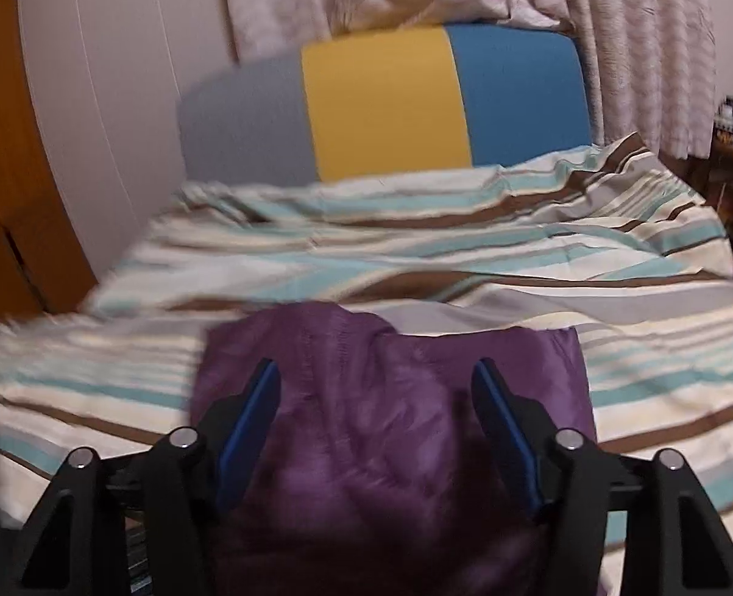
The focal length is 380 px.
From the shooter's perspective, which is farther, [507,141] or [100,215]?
[100,215]

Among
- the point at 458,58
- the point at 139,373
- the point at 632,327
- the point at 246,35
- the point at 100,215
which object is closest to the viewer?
the point at 632,327

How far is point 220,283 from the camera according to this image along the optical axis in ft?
1.821

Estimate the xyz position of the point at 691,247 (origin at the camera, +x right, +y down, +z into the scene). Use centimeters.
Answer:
(59.3, -8.0, 49.4)

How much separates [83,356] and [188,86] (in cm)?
102.8

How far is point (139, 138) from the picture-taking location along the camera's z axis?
1.140 metres

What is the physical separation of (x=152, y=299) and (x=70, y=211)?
1345 millimetres

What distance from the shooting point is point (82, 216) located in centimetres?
133.7

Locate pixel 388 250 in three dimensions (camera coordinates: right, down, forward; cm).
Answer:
(3.8, -8.2, 64.5)

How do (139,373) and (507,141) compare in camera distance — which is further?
(507,141)

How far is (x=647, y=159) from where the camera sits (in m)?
0.624

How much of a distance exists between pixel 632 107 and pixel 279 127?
1.039 meters

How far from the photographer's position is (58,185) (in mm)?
1241

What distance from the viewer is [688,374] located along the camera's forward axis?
0.245 metres

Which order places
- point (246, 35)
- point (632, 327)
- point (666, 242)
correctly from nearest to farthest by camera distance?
point (632, 327)
point (666, 242)
point (246, 35)

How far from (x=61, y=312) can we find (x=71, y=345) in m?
1.232

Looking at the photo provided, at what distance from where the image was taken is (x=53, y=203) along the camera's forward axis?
1236 mm

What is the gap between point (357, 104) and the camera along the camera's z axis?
819 millimetres

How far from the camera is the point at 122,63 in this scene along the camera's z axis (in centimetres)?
96.1

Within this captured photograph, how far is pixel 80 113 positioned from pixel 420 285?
1553 mm

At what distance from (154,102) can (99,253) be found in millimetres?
797

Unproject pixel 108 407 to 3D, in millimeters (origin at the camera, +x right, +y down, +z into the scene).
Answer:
(-295, 130, 346)
